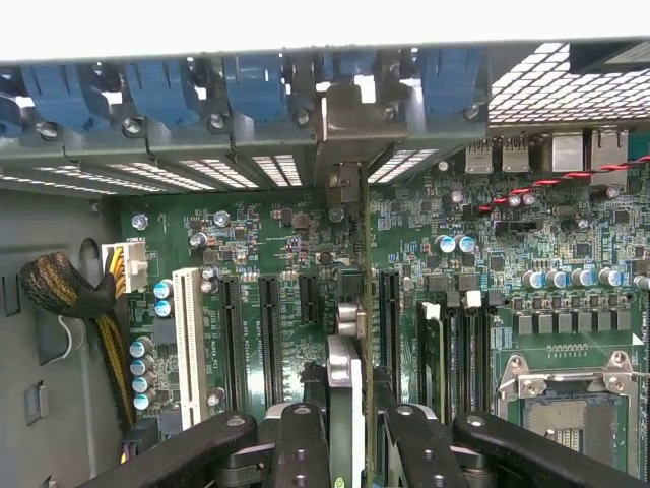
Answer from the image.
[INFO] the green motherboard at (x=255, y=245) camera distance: 20.5 cm
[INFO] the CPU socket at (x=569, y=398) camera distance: 21.0 cm
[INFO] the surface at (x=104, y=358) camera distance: 19.4 cm
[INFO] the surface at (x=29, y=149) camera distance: 9.5 cm
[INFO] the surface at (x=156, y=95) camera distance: 8.3 cm
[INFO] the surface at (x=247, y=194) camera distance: 20.4 cm
